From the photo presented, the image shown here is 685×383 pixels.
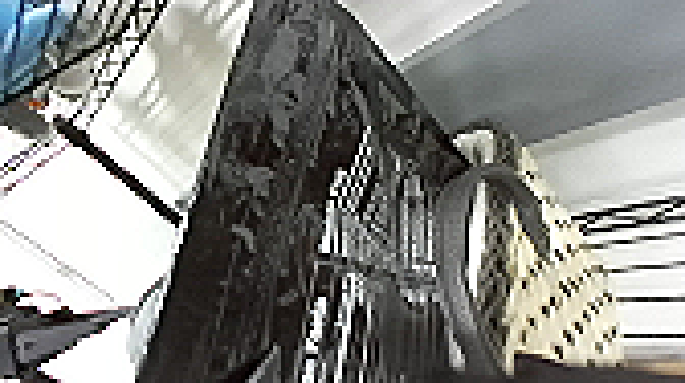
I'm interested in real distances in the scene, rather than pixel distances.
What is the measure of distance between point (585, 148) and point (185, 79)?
51.5 cm

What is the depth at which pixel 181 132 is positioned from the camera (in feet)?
1.98

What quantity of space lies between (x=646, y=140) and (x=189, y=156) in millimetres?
638

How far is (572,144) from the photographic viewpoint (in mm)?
380

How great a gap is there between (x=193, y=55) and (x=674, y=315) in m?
0.67

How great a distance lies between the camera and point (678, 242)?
1.402ft

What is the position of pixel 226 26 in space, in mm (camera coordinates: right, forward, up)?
(-128, 428, 203)

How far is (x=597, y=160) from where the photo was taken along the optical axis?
38.3 cm

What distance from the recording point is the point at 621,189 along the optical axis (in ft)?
1.30

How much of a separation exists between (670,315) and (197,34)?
665mm

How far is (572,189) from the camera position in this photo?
417mm

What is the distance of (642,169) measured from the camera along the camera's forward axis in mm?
373

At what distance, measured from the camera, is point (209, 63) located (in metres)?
0.48

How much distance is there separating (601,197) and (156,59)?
0.60 meters

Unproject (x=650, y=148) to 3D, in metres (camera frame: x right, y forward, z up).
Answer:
(0.320, 0.357, 0.047)

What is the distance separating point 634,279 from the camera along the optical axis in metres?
0.45

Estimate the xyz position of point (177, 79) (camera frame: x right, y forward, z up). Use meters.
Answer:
(-0.227, 0.518, 0.169)

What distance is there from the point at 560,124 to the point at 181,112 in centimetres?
51.7
